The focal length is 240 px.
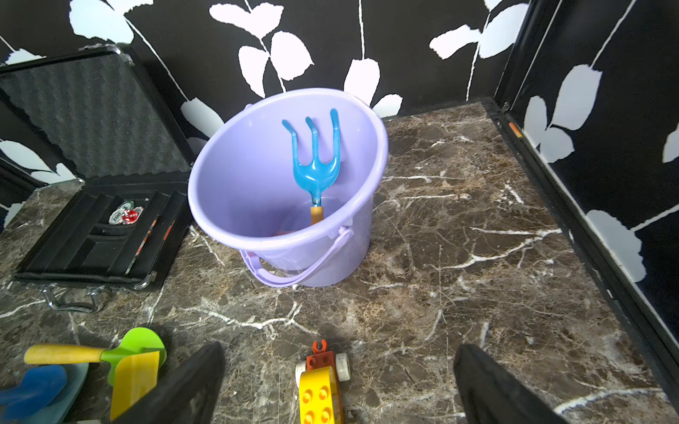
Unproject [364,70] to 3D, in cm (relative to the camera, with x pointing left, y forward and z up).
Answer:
(-5.6, 47.7, 27.6)

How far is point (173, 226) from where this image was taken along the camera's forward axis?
423 mm

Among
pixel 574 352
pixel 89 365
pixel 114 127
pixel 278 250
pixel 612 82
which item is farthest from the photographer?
pixel 114 127

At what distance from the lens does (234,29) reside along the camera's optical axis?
16.25 inches

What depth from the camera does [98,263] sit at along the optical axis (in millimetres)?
441

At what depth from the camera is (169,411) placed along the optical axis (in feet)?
0.215

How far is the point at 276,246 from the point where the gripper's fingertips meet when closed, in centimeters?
11.3

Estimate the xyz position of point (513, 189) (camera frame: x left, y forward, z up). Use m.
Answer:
(-0.285, 0.382, 0.043)

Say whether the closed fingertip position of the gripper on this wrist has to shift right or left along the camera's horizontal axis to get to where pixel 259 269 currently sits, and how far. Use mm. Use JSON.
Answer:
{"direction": "left", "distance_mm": 93}

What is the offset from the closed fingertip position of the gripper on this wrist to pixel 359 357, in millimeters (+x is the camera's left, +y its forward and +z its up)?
(-29, 204, -113)

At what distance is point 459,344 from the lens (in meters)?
0.289

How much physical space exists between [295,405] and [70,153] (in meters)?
0.632

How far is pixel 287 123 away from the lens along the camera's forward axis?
1.060 ft

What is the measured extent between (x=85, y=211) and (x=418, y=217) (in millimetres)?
690

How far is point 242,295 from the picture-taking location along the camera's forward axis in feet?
1.210

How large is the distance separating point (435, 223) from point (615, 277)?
25.2 centimetres

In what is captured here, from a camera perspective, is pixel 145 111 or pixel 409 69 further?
pixel 409 69

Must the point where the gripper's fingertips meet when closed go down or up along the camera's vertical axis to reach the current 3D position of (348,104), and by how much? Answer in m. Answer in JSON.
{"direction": "up", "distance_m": 0.175}

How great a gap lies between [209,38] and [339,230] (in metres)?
0.443

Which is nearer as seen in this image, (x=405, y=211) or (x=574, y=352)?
(x=574, y=352)

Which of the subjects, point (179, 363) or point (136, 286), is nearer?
point (179, 363)

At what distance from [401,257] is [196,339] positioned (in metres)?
0.322

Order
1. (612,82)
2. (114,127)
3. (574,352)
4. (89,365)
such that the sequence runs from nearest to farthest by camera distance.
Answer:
(574,352)
(612,82)
(89,365)
(114,127)

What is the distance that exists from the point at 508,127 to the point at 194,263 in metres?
0.645

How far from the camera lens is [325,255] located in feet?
0.667

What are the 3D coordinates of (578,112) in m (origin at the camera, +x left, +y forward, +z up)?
(-0.387, 0.378, 0.157)

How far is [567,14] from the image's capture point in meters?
0.376
